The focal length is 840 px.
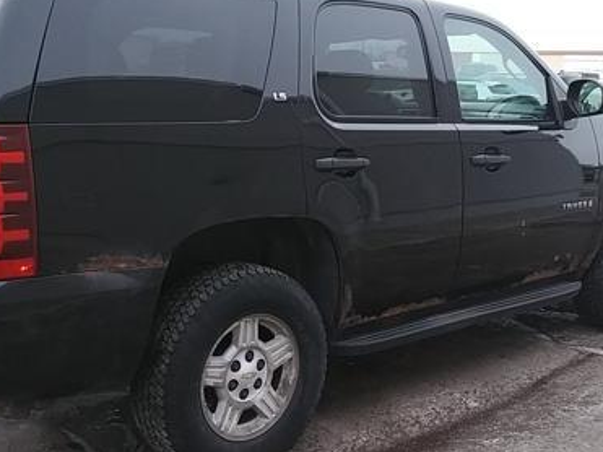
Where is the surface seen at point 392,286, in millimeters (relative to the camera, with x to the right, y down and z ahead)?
(406, 274, 3812)

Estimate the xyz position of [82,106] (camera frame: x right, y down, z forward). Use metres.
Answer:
(-0.72, -0.39, 2.72)

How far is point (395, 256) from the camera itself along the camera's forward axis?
12.3 feet

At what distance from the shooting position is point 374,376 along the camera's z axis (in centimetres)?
458

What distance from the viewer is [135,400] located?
315cm

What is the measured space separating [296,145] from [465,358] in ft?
7.14

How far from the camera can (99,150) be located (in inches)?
108

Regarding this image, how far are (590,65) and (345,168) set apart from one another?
7705 cm

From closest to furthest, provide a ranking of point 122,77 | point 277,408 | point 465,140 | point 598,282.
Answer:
point 122,77
point 277,408
point 465,140
point 598,282

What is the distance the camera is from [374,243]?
3628 millimetres

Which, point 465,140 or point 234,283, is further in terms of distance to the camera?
point 465,140

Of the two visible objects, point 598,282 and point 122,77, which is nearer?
point 122,77

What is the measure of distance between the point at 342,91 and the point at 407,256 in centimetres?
80

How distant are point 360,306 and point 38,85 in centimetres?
175

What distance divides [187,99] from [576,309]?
11.4 feet

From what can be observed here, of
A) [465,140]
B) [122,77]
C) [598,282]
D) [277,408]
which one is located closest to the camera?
[122,77]

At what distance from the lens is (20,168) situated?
8.50ft

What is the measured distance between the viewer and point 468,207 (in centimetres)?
405

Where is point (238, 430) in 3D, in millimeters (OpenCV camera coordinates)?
(-249, 800, 3283)

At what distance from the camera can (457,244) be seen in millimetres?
4027

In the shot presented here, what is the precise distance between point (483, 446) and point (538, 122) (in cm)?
177

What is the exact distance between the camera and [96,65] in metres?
2.78
